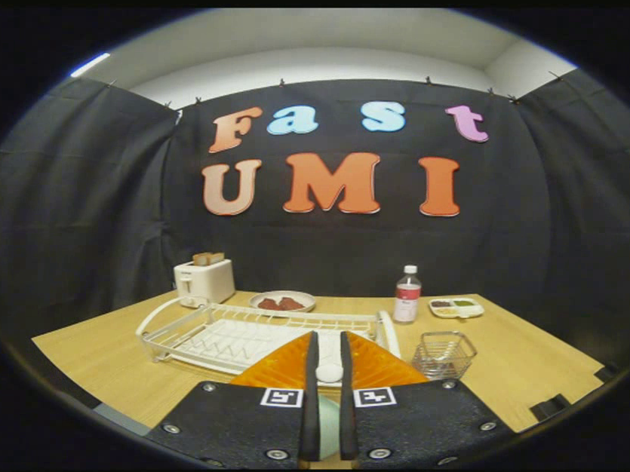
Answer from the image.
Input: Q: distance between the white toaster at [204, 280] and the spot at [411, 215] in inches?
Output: 27.5
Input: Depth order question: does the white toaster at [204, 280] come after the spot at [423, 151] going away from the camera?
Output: no
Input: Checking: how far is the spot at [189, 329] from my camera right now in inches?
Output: 19.0
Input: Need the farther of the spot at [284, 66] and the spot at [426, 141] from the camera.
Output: spot at [284, 66]
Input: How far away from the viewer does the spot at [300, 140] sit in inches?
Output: 34.9
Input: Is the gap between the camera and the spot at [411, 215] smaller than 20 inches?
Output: no
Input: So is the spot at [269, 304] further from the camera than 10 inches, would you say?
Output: yes
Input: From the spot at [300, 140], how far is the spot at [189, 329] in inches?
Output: 32.1
